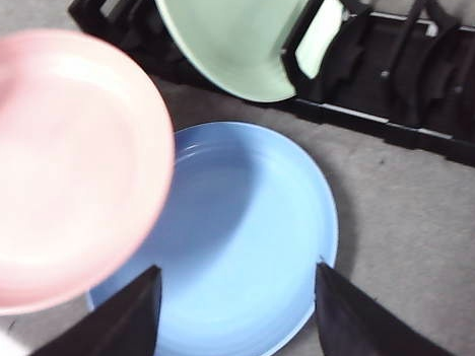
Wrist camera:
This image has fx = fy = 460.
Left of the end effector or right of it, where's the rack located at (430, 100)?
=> right
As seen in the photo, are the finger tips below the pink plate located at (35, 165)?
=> yes
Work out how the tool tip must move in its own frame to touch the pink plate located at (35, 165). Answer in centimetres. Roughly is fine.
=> left 14 centimeters; down 4 centimeters; forward 20 centimeters
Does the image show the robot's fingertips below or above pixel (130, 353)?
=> above
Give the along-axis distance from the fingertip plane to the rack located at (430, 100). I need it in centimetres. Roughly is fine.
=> approximately 25 centimeters
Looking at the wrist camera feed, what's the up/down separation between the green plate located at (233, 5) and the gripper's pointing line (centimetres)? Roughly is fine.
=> up 6 centimeters
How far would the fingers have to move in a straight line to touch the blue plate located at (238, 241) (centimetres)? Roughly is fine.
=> approximately 23 centimeters
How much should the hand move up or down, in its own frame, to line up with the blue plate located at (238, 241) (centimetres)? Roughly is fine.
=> down 11 centimeters
